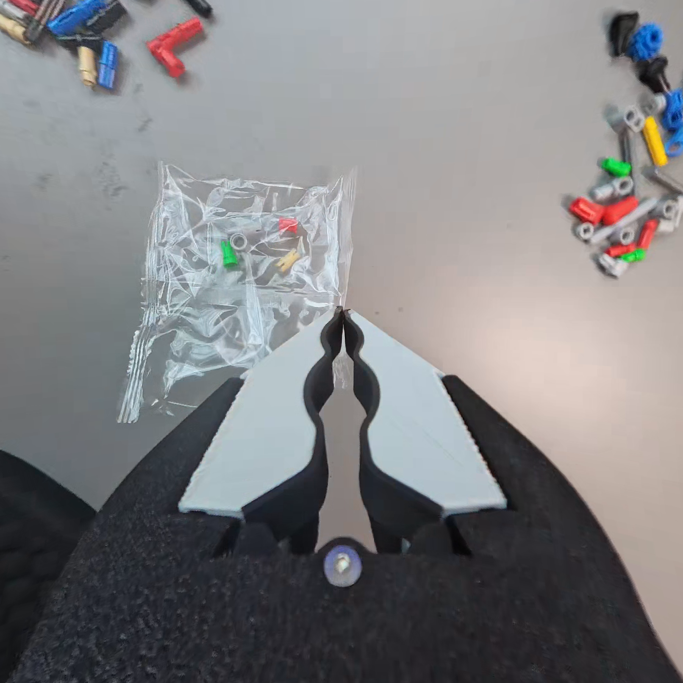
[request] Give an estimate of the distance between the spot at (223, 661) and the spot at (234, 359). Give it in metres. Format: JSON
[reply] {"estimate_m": 0.146}
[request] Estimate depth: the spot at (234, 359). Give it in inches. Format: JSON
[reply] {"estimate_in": 7.0}
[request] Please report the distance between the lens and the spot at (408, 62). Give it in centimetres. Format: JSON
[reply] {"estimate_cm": 15.5}
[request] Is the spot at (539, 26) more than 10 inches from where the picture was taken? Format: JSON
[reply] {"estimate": false}
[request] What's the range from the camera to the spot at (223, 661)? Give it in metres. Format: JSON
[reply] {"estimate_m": 0.042}
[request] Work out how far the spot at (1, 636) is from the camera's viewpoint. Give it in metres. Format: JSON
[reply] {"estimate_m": 0.181}
